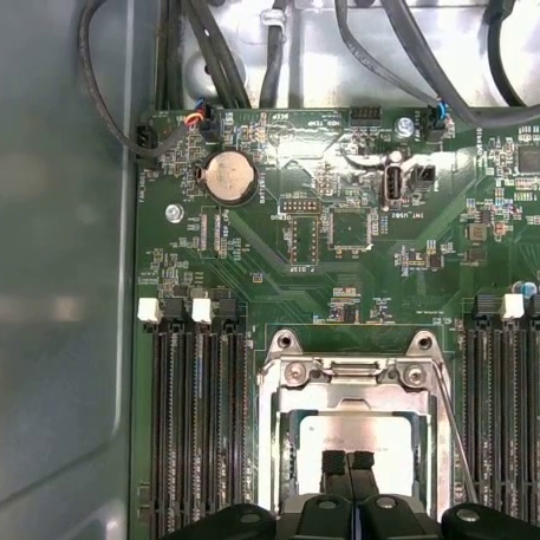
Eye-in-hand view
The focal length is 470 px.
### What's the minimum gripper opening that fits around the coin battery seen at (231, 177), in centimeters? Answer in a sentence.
In reality, the coin battery seen at (231, 177) is 2.0 centimeters wide.

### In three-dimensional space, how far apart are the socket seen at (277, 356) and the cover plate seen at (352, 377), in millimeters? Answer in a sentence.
Taking depth into account, the socket seen at (277, 356) and the cover plate seen at (352, 377) are 31 millimeters apart.

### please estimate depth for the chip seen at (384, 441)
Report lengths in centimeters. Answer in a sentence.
The range from the camera to the chip seen at (384, 441) is 17.7 centimeters.

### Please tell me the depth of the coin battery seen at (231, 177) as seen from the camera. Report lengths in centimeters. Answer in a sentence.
The coin battery seen at (231, 177) sits 18.7 centimeters from the camera.

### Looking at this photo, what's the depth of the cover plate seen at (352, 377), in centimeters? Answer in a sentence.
The depth of the cover plate seen at (352, 377) is 18.1 centimeters.

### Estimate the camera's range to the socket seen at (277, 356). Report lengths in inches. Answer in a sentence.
The z-distance from the camera to the socket seen at (277, 356) is 7.4 inches.

